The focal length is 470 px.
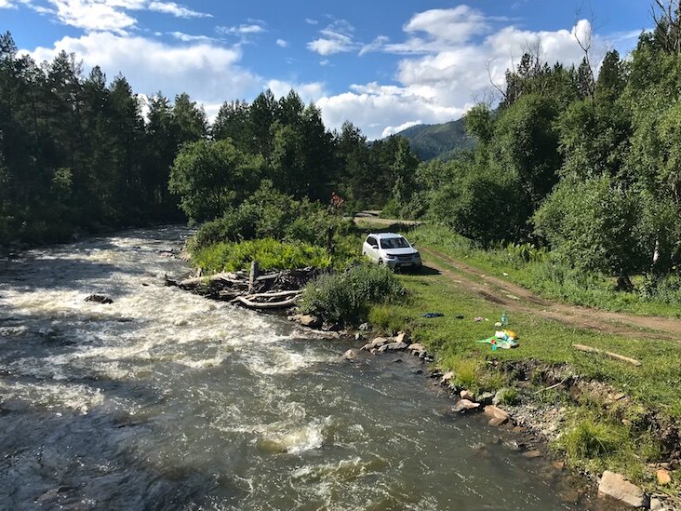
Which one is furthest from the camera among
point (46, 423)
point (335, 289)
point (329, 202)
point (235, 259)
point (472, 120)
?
point (329, 202)

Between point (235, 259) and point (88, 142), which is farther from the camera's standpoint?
point (88, 142)

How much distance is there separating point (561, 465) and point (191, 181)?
3653cm

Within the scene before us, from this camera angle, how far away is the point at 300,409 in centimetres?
1142

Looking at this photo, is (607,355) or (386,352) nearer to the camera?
(607,355)

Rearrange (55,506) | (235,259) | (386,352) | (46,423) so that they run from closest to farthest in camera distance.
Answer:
(55,506), (46,423), (386,352), (235,259)

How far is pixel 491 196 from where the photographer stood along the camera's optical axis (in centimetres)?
3563

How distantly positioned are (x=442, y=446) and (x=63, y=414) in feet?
28.6

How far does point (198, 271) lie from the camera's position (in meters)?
26.7

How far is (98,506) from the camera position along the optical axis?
8006mm

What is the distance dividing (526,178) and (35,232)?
135 ft

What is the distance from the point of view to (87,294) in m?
23.1

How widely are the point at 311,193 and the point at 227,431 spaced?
4686cm

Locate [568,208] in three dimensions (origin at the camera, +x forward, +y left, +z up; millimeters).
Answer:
(22439, -10945, 2227)

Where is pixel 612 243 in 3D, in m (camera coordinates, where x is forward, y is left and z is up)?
(19.65, -11.44, 0.51)

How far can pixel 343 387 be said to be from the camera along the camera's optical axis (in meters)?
12.7

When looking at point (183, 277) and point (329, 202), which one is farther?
point (329, 202)

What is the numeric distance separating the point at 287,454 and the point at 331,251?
17333 mm

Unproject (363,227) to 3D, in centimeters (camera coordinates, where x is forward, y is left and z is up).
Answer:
(5030, -245, 297)

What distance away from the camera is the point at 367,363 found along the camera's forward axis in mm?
14606

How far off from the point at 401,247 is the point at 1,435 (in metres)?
19.5

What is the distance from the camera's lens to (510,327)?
15183 mm

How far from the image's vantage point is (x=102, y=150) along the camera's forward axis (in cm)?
6024
